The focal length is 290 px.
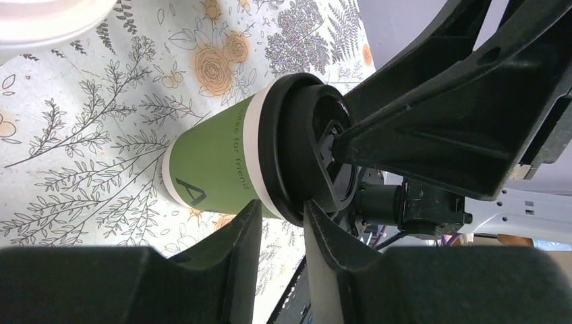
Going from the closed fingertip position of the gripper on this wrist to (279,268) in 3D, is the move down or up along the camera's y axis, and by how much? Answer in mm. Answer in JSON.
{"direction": "down", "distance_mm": 95}

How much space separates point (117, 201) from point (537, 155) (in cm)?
23.8

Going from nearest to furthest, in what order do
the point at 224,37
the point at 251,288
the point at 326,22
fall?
the point at 251,288, the point at 224,37, the point at 326,22

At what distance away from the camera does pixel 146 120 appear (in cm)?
20.9

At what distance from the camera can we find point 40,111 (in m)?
0.162

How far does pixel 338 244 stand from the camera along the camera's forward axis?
0.282ft

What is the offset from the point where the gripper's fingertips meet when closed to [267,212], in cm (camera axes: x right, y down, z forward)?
(-0.9, 0.7, 1.0)

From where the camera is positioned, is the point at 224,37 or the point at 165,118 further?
the point at 224,37

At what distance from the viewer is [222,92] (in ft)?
0.871

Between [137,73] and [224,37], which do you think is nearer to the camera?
[137,73]

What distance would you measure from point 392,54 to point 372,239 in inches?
15.29

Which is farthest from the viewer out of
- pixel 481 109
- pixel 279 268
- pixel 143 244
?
pixel 279 268

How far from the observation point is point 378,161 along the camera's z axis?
14.9 cm

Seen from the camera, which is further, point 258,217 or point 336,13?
point 336,13

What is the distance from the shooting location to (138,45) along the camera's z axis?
20.7cm

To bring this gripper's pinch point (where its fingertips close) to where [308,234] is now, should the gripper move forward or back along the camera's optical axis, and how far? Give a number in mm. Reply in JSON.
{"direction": "back", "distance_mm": 41}

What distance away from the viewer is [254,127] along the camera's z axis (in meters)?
0.144

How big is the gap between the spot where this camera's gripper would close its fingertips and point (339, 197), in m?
0.036

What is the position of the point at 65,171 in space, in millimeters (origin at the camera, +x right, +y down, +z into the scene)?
(-132, 4, 170)

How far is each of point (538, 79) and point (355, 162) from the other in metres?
0.080

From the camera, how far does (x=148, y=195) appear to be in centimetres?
20.9

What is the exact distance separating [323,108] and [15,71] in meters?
0.167

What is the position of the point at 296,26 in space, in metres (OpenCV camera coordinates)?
(0.011, -0.172, 0.360)

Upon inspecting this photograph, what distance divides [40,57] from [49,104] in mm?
27

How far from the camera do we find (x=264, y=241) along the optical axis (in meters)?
0.303

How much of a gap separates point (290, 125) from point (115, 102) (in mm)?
130

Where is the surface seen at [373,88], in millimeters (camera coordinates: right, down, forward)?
(54, -48, 182)
